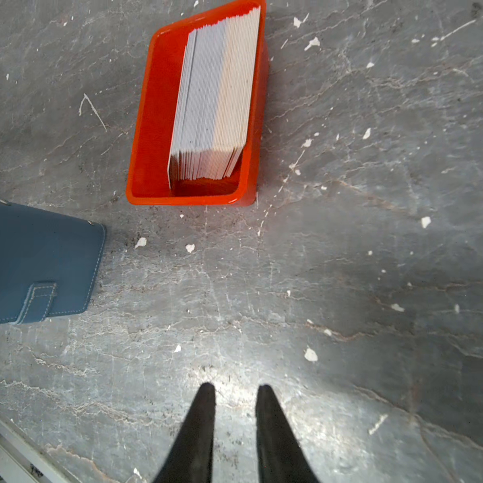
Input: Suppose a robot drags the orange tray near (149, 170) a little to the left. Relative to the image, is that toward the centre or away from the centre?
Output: away from the centre
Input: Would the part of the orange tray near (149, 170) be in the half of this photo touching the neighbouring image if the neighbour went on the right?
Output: no
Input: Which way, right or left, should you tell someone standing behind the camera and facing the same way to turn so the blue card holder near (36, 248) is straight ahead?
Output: left
